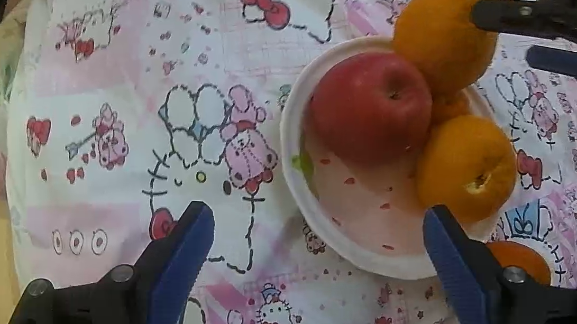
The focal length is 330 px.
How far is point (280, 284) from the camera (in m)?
0.202
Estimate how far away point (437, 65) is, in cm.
22.1
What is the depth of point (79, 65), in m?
0.223
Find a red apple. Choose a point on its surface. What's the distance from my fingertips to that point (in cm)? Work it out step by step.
Where the fingertips would meet: at (316, 206), depth ≈ 13.1 cm
Red apple: at (372, 111), depth ≈ 19.9 cm
Forward = object depth - fingertip depth = 19.9 - 13.1 = 6.8 cm
Right of the fingertips ≈ 3.4 cm
Down from the fingertips ≈ -4.1 cm
Straight-line distance = √(forward² + right² + down²) = √(6.8² + 3.4² + (-4.1)²) = 8.6 cm
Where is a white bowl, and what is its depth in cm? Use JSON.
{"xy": [298, 154], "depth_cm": 22.5}
